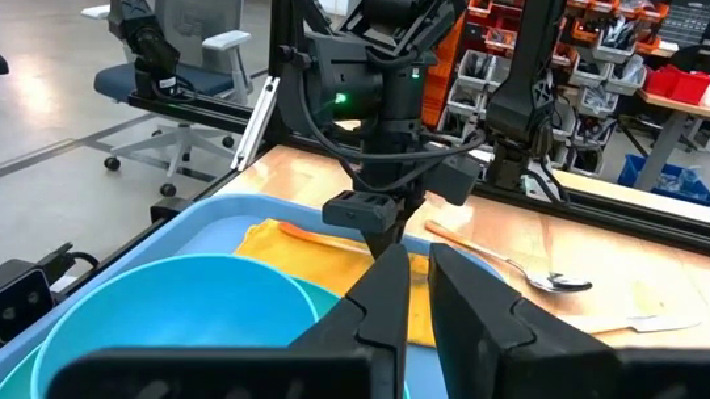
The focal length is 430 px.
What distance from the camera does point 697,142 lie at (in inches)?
137.50

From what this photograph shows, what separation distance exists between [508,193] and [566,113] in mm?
1702

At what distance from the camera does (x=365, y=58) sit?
334 millimetres

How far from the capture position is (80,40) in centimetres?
412.3

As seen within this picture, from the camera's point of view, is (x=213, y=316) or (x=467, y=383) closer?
(x=467, y=383)

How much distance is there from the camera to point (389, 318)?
6.7 centimetres

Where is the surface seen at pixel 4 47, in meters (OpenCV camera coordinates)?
(-2.958, -1.283, 3.643)

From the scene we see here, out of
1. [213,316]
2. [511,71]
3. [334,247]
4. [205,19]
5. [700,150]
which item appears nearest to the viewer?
[213,316]

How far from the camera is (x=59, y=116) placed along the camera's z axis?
268.6cm

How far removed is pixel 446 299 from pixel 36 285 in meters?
0.36

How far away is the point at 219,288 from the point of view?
307mm

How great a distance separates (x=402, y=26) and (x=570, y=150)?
202.7 cm

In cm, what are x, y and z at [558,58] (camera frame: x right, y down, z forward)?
(97.0, -67.2, 194.4)

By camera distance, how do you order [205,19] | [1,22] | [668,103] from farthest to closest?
[1,22] > [205,19] > [668,103]

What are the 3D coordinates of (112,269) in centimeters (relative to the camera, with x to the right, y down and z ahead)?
(-21.5, 6.2, 38.4)

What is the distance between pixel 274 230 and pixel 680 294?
480 millimetres

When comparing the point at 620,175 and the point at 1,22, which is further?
the point at 1,22

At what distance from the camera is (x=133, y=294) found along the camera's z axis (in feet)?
0.96

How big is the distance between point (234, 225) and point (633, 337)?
0.44m

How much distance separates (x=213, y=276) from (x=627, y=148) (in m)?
3.68

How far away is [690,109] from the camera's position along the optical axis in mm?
1805

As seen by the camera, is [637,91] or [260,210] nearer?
[260,210]

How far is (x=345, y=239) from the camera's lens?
1.575 ft
